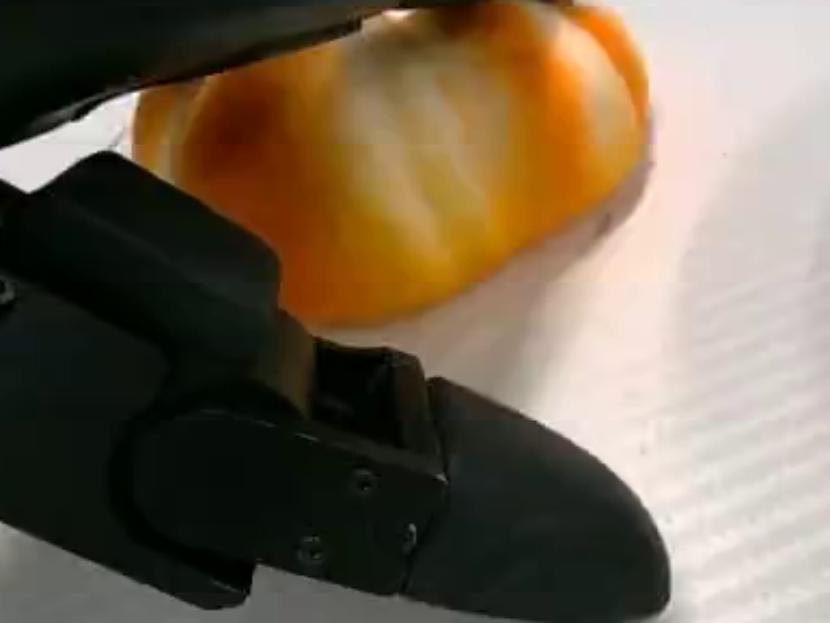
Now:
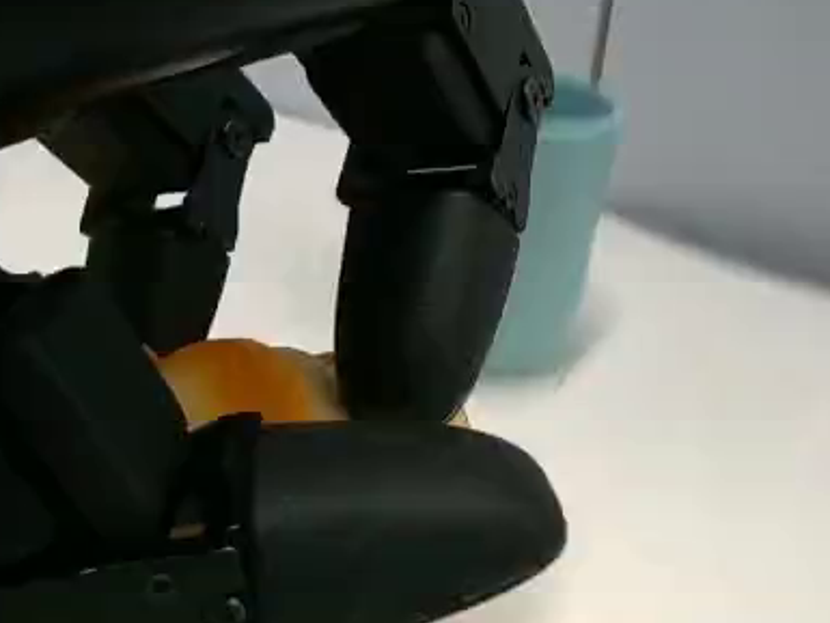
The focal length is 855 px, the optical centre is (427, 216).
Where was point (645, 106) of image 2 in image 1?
out of view
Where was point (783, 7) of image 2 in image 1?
out of view
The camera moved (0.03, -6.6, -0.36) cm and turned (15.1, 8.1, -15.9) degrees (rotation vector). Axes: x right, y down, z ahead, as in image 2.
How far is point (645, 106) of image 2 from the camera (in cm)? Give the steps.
Same point in image 1: out of view, so can't triangulate
Estimated depth ≈ 39.2 cm
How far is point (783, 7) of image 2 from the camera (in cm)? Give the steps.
Same point in image 1: out of view, so can't triangulate
Estimated depth ≈ 33.8 cm
